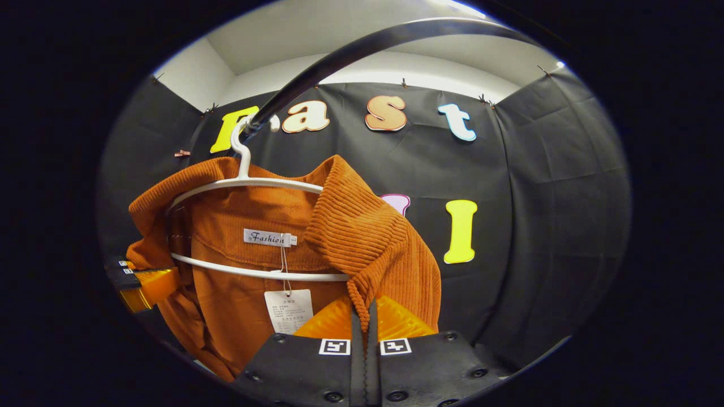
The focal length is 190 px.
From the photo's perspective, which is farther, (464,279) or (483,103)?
(483,103)

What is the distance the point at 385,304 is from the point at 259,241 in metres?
0.130

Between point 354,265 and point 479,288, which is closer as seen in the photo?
point 354,265

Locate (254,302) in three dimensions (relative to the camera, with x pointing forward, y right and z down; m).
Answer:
(0.139, -0.114, 0.111)

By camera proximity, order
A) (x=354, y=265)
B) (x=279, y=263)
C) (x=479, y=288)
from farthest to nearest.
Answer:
(x=479, y=288) > (x=279, y=263) > (x=354, y=265)

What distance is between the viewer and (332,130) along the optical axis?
72.1 cm

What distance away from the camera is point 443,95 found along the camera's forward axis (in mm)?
808

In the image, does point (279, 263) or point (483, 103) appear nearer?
point (279, 263)

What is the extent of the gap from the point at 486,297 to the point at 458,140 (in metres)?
0.886

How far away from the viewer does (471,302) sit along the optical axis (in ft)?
2.033

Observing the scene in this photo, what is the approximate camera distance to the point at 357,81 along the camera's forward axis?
0.854 metres

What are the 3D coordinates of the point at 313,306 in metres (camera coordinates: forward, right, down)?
(0.152, -0.051, 0.112)

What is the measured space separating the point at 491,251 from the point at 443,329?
471 millimetres

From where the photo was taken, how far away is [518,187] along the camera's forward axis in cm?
67.1

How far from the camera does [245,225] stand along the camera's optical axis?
0.496 ft

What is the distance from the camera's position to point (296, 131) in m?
0.711

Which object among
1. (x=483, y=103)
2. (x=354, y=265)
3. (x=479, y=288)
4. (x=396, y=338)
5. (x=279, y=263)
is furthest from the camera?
(x=483, y=103)

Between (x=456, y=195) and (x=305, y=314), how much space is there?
734 mm

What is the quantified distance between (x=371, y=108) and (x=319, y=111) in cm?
25.2

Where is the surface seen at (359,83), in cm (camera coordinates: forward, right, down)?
(79.3, -2.6, -79.4)

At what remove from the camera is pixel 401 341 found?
0.208 ft

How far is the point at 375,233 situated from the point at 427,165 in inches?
26.34

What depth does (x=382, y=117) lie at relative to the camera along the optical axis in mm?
743
